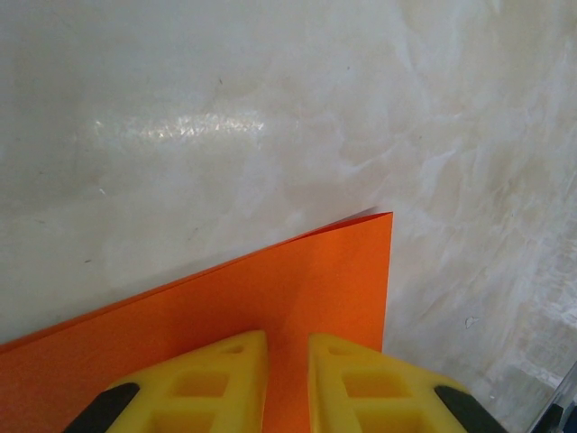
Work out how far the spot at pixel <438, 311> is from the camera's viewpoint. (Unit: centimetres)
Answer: That's 15.6 centimetres.
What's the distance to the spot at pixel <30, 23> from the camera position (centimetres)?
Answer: Depth: 4.9 centimetres.
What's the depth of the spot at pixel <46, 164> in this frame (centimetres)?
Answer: The spot at pixel <46, 164> sits about 5.5 centimetres away.
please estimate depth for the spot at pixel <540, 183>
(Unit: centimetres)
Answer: Its depth is about 19.6 centimetres.
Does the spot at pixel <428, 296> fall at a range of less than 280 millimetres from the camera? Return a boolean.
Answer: True
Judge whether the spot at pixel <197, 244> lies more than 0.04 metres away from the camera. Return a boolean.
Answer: True
